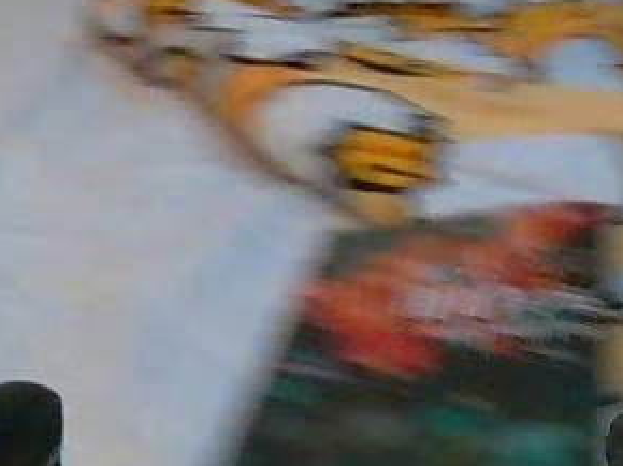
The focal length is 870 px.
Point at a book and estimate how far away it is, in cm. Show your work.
Position in the image: (417, 437)
Endpoints: (250, 408), (600, 400)
Size in pixels = sqrt((600 - 250)**2 + (408 - 400)**2) = 350 px
Physical size ~ 13.1 cm
Depth = focal length * physical size / size in pixels = 870 * 13.1 / 350 = 32.6 cm
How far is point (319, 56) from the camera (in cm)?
56.0
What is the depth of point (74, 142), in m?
0.567
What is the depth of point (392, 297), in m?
0.386
